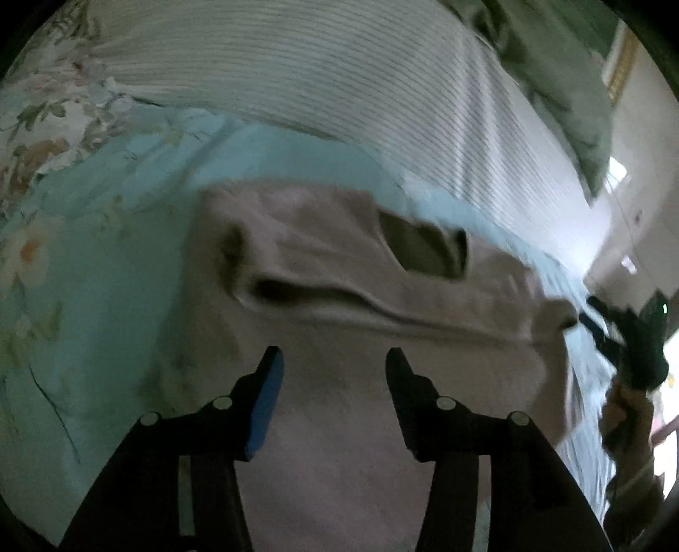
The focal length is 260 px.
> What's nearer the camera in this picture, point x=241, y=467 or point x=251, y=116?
point x=241, y=467
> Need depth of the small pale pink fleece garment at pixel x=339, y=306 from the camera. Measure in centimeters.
~20.6 cm
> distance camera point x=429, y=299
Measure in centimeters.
~25.3 cm
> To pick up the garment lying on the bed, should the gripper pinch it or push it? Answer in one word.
Pinch
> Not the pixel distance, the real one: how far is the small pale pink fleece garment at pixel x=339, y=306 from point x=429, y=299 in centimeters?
~10.3 cm
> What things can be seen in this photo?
A pinkish-grey garment on a blue floral sheet, a pale striped cloth, a grey-green cloth, dark gripper fingers and a hand with another black gripper.
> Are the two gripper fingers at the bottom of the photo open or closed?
Open, with a gap between them
